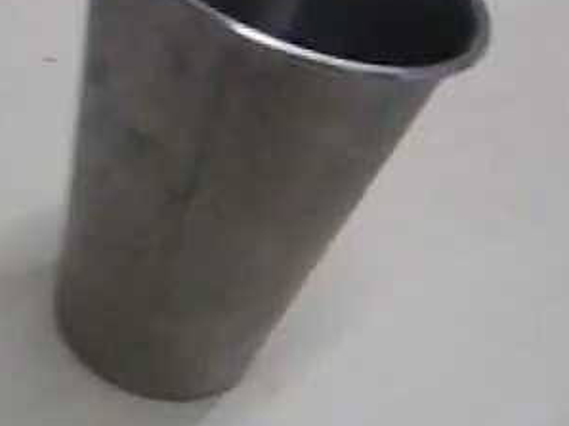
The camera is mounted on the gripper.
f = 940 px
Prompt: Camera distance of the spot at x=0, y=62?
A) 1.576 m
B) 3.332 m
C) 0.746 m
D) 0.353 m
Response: D

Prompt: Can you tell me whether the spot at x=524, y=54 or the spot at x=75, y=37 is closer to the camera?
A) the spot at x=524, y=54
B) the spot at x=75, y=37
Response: B

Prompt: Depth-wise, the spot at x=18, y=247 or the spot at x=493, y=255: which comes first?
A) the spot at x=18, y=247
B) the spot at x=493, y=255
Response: A

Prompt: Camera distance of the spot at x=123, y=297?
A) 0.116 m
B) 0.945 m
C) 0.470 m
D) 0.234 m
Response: D

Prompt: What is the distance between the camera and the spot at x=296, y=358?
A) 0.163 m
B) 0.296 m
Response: B

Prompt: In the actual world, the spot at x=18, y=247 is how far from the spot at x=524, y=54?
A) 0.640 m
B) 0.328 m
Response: B

